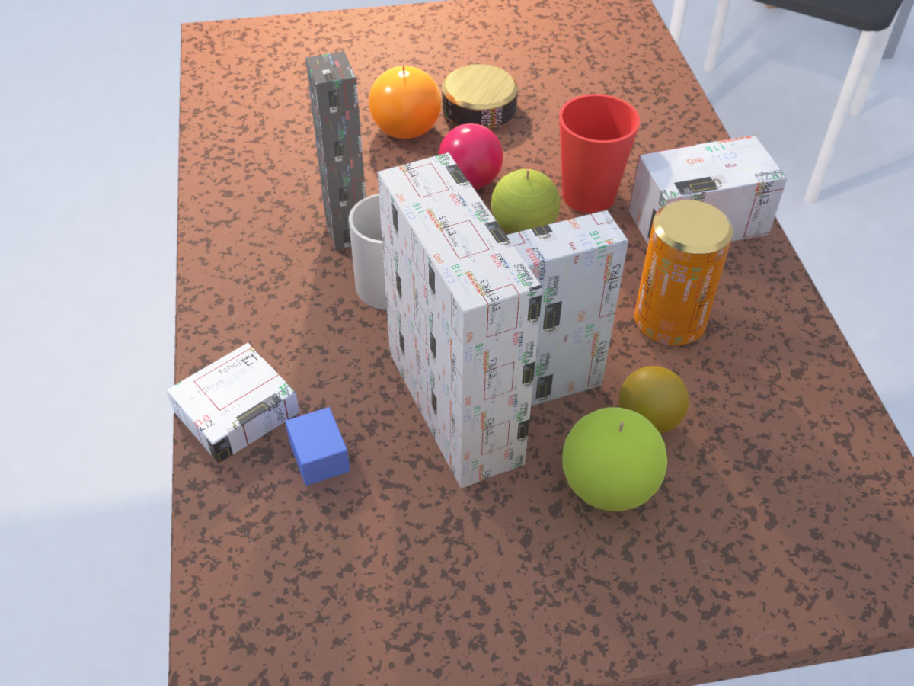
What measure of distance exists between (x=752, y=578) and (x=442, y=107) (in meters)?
0.626

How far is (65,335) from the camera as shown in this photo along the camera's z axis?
6.443 feet

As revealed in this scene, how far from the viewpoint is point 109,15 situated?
274.2cm

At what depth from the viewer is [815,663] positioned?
0.731 meters

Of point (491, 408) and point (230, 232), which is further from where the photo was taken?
point (230, 232)

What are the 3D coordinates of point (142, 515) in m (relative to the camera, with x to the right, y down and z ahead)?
(-0.536, 0.294, 1.695)

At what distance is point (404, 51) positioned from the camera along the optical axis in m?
1.214

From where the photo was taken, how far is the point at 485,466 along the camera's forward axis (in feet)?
2.593

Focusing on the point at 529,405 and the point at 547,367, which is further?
the point at 547,367

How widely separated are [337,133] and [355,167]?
4.4cm

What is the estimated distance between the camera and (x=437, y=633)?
28.27 inches

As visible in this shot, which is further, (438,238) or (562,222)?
(562,222)

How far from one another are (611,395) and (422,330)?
0.200 metres

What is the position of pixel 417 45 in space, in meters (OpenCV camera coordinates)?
(-0.048, -0.366, 1.223)

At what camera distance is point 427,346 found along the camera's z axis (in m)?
0.757

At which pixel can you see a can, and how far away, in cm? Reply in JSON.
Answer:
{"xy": [479, 96], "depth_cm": 109.3}

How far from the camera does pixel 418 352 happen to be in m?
0.790

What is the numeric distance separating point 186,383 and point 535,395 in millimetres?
293
